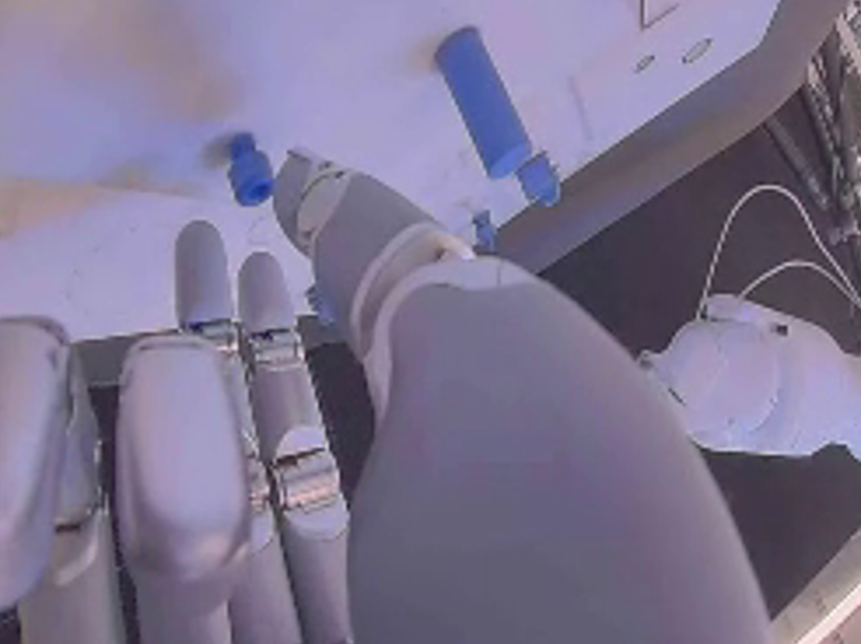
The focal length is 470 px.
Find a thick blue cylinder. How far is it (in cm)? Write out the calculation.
Position in the image: (474, 78)
Endpoints: (452, 33), (515, 169)
Apparent size = √((515 - 452)² + (169 - 33)²) = 150 px
Real size ≈ 4.2 cm
Distance from the camera = focal length × real size / apparent size = 470 × 4.2 / 150 = 13.2 cm
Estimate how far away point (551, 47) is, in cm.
18.1
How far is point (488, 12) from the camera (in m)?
0.148
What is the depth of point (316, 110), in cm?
15.8
